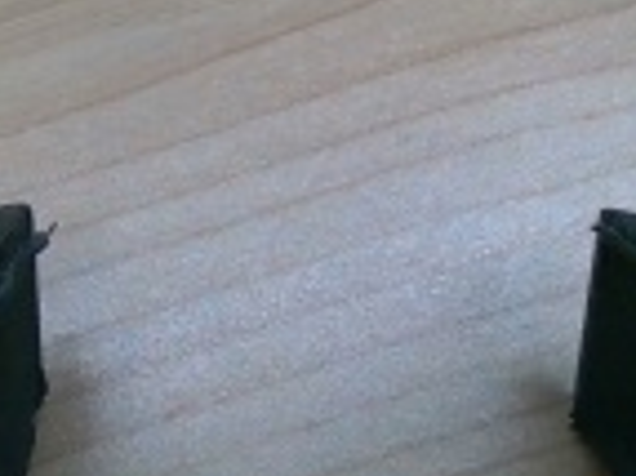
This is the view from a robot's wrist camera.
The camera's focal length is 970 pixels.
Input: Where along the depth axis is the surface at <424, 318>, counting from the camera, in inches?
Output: 4.6 in
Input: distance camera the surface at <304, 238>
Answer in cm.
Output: 12.0 cm
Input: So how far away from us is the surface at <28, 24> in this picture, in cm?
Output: 13.2 cm
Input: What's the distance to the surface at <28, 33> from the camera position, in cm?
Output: 13.2 cm
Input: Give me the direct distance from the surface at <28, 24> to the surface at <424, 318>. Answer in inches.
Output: 2.7 in
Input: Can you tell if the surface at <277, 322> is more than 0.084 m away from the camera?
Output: Yes
